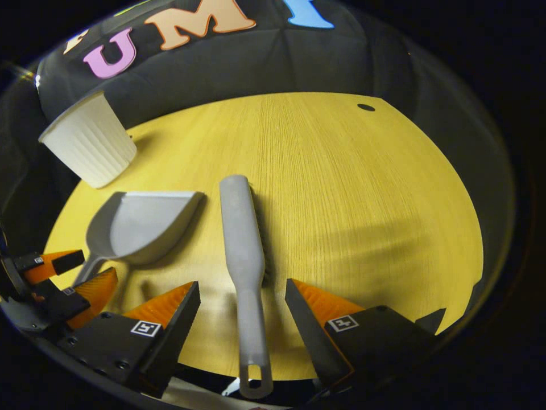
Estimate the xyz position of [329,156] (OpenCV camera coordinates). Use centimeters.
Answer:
(10.5, -9.7, 30.8)

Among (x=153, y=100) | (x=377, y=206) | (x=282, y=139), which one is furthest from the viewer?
(x=153, y=100)

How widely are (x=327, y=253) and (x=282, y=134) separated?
0.925 ft

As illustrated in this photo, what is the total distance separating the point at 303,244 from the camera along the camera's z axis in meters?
0.217

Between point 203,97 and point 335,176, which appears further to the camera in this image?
point 203,97

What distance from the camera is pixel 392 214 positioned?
9.04 inches

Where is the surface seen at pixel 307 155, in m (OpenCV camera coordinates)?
(0.066, -0.101, 0.314)

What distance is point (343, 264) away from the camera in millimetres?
197

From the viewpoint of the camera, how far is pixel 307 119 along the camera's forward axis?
39.6 centimetres

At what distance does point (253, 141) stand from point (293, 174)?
0.134 metres

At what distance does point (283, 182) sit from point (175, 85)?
2.072 feet

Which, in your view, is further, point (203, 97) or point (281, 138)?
point (203, 97)

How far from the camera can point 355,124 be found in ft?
1.249

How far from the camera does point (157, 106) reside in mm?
546

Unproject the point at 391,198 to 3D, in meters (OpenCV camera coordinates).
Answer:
(0.191, -0.013, 0.246)

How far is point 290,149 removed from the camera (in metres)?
0.328

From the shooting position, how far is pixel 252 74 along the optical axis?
0.487 meters

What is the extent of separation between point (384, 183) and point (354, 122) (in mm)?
231

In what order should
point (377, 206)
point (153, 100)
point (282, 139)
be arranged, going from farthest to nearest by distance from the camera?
point (153, 100), point (282, 139), point (377, 206)

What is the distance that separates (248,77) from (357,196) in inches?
23.31

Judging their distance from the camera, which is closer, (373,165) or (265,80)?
(373,165)

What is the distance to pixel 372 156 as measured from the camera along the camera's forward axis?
0.305m

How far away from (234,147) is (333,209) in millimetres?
236
